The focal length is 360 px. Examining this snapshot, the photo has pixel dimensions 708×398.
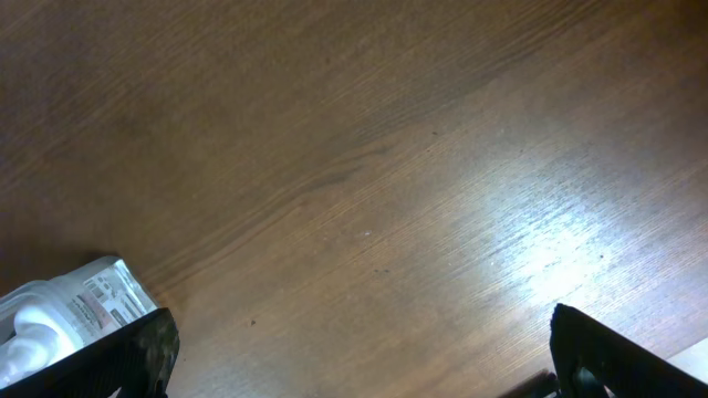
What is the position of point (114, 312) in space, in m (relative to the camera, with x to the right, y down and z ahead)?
(-0.205, 0.100, 0.309)

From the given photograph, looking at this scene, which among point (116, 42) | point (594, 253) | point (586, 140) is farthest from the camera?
point (594, 253)

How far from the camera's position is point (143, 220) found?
0.353 m

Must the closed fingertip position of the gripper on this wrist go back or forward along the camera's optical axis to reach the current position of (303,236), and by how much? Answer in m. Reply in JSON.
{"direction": "forward", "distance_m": 0.267}

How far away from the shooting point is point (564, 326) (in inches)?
3.30

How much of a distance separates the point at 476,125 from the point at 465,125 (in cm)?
1.1

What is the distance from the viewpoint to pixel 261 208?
355mm

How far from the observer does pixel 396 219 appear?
0.361 m

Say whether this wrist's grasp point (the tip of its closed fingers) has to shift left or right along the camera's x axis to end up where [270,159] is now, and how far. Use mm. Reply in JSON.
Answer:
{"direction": "left", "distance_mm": 77}

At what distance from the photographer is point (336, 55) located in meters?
0.328

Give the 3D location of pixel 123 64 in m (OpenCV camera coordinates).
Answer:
(-0.207, -0.121, 0.324)

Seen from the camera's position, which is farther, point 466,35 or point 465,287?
point 465,287

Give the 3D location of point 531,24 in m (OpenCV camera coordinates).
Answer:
(0.166, -0.159, 0.327)

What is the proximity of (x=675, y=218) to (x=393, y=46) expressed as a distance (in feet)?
1.118

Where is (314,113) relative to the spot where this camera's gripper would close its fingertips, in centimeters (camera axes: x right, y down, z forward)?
(-3.4, -11.4, 24.3)

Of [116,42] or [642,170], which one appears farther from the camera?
[642,170]

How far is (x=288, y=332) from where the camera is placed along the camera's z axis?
1.257 ft

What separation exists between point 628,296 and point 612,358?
41.0cm

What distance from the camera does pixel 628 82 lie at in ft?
1.114

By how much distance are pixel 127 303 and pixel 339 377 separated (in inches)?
9.00

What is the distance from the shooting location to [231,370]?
0.391 metres

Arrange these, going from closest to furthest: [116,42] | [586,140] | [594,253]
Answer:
1. [116,42]
2. [586,140]
3. [594,253]

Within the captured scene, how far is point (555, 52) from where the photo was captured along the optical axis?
332 mm

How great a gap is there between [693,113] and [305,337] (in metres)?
0.449

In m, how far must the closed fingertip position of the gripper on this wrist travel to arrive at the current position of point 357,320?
0.304
